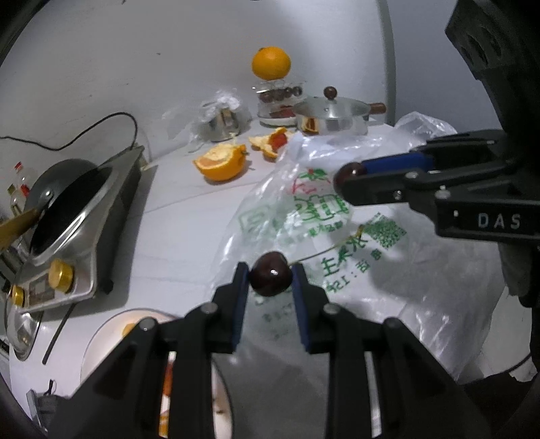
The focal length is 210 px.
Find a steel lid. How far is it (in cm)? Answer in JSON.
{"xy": [329, 107], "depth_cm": 35.1}
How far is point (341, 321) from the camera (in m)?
0.068
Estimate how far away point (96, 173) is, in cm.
35.4
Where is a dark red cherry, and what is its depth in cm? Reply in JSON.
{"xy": [270, 275], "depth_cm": 11.0}
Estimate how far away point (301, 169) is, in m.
0.211
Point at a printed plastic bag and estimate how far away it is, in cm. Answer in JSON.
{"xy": [413, 258], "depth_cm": 18.1}
